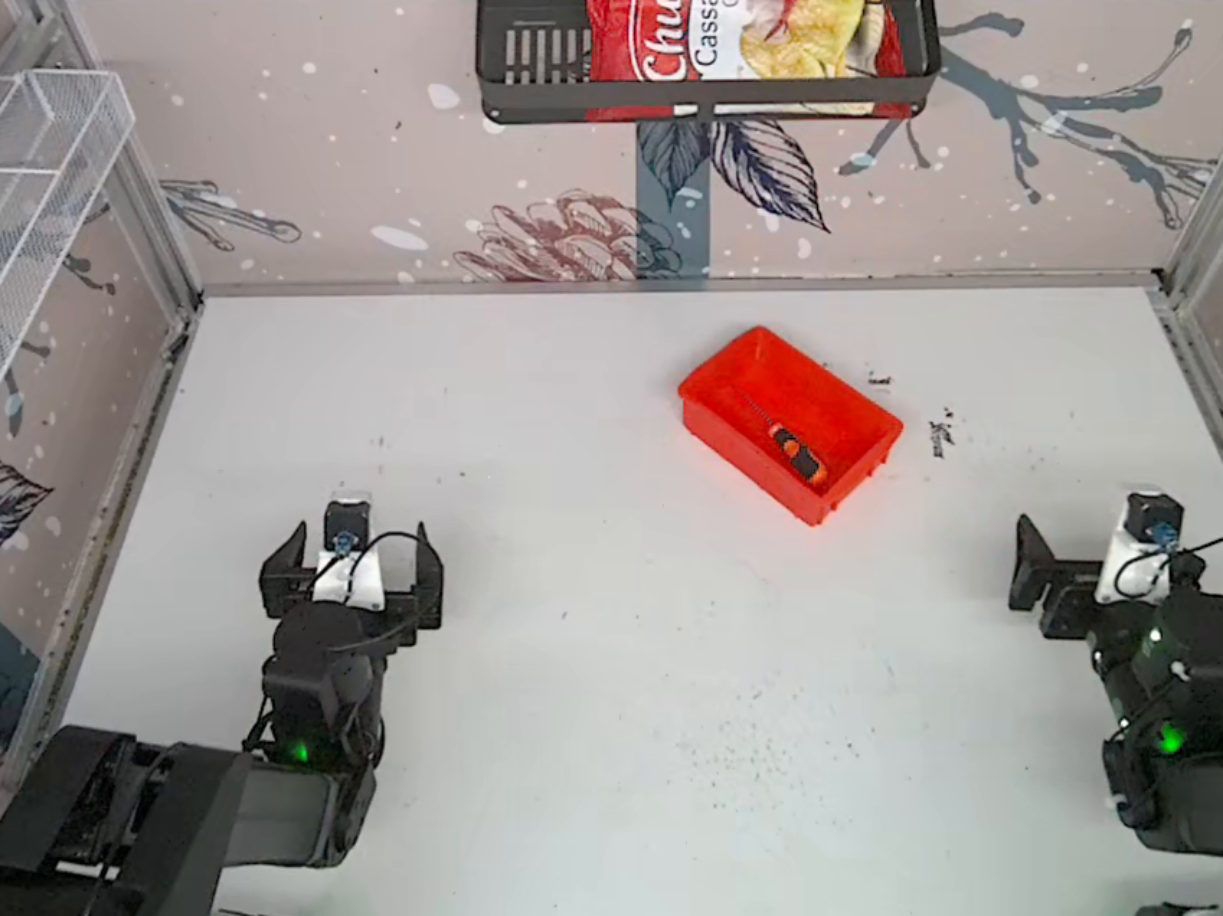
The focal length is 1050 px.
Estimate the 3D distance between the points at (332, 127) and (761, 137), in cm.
46.3
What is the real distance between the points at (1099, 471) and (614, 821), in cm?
60.2
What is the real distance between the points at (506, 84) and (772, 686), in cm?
58.7
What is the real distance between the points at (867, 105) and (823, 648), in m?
0.484
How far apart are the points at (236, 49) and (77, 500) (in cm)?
49.3
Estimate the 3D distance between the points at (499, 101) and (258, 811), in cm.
60.9
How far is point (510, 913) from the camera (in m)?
0.806
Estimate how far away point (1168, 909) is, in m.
0.666
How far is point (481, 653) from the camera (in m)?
0.953
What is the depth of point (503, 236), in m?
1.229
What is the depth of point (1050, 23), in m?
1.032
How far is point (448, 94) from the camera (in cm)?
109.2
